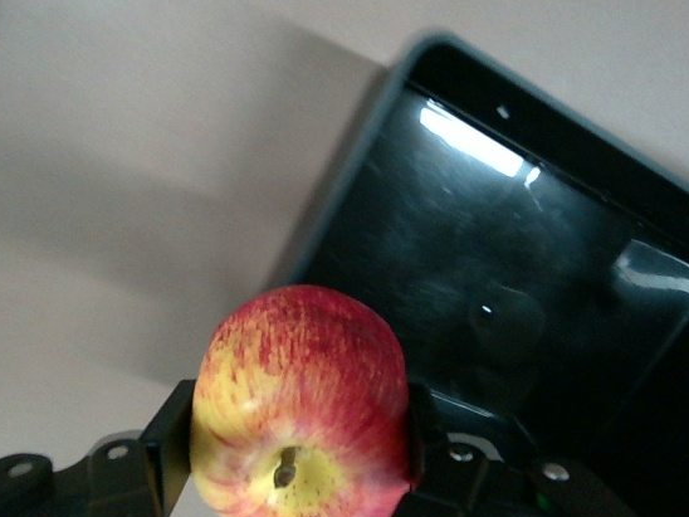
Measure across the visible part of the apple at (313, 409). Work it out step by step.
Physical size ≈ 6.1 cm
Edges: (192, 409), (406, 409)
Size in the image = 406 - 192 = 214 px
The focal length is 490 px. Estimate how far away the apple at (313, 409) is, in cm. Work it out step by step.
Depth = focal length * physical size / size in the image = 490 * 6.1 / 214 = 14.0 cm
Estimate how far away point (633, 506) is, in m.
0.353
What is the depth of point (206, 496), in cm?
13.5
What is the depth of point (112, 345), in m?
0.324
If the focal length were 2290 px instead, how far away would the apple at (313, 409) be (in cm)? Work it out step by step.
Depth = focal length * physical size / size in the image = 2290 * 6.1 / 214 = 65.3 cm
